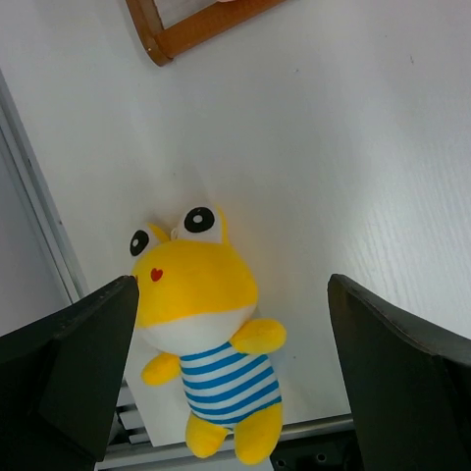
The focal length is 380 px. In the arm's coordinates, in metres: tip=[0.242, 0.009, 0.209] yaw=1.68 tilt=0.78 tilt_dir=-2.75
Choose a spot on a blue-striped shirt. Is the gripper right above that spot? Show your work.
Blue-striped shirt: at (229, 383)
Spot straight below the gripper: (292, 229)
Gap right in the image ≈ -0.038 m
Gap up in the image ≈ -0.111 m
Image right, in the arm's axes = (cos(yaw), sin(yaw)) = (cos(1.68), sin(1.68)) = (-0.109, 0.994)
Image up, in the arm's axes = (-sin(yaw), cos(yaw)) = (-0.994, -0.109)
Move = gap right × image right + gap up × image up = -0.038 × (-0.109, 0.994) + (-0.111) × (-0.994, -0.109) = (0.114, -0.026) m
Goal = tip + move = (0.242, 0.009) + (0.114, -0.026) = (0.356, -0.017) m
Length of the move = √(0.114² + (-0.026)²) = 0.117 m
Lined up (within 0.02 m)? 0.117 ≥ 0.02, so no
